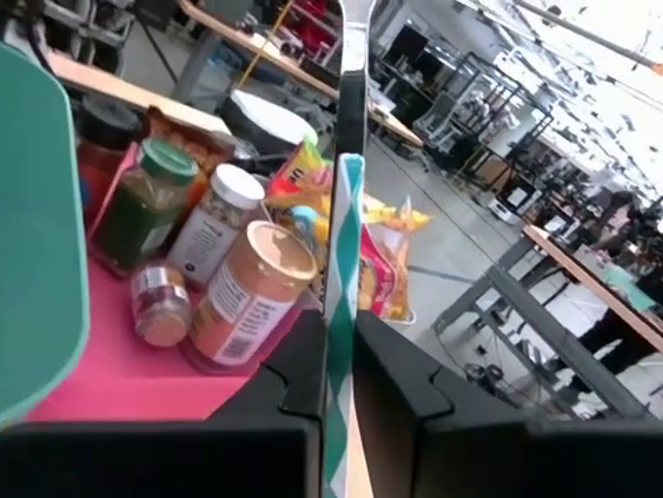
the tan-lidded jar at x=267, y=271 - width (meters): 0.06
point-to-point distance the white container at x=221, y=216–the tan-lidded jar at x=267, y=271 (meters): 0.09
